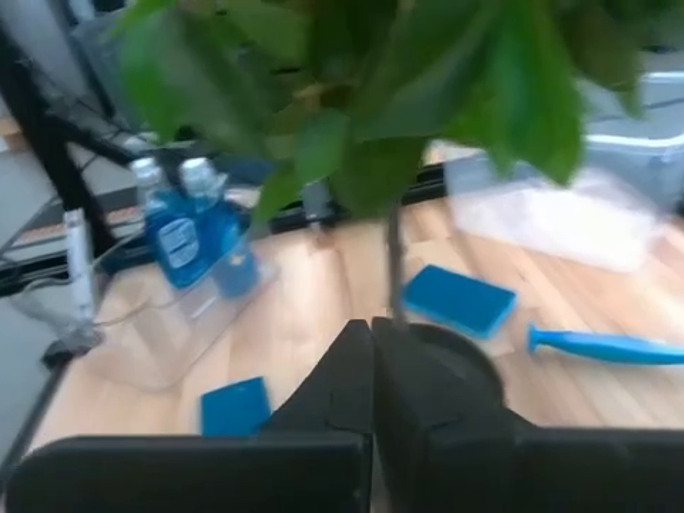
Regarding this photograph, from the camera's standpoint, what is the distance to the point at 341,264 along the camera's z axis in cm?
58.4

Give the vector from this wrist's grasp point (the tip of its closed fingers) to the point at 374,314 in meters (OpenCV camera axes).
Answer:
(0.027, 0.043, 0.387)

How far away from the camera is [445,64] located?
3.99 inches

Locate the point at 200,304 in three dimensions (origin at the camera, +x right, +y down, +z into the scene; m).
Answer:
(-0.177, 0.060, 0.570)

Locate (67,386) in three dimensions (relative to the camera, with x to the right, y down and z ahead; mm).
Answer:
(-300, 143, 490)

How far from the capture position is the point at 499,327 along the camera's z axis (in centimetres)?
44.7

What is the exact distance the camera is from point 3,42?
0.506 metres

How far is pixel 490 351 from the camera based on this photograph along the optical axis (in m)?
0.425

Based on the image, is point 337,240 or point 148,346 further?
point 337,240

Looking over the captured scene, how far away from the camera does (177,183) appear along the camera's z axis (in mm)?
550

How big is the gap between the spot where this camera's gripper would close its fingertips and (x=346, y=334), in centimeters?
1.6

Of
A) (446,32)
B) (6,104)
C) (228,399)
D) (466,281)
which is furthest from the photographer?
(6,104)

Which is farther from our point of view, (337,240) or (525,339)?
(337,240)

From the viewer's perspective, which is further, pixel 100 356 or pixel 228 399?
pixel 100 356

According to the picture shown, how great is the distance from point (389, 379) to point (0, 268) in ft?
2.739

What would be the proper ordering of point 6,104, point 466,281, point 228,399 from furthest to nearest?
point 6,104 → point 466,281 → point 228,399

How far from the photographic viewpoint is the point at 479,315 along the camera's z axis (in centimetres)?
45.0

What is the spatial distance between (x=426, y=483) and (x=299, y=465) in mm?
37

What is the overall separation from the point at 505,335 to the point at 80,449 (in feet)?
1.456

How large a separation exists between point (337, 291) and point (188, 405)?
0.203m

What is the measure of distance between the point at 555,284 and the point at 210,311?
38.9 centimetres

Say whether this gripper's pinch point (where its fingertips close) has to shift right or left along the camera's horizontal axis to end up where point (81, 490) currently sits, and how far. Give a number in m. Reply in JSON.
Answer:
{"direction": "left", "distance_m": 0.027}

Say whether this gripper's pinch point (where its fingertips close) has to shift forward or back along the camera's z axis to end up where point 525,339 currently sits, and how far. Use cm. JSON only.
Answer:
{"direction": "forward", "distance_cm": 31.9}

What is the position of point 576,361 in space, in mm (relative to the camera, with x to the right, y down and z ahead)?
(200, 90, 399)

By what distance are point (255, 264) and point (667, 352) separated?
0.429 m

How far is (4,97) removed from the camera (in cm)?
53.1

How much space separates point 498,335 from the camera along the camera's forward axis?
43.9cm
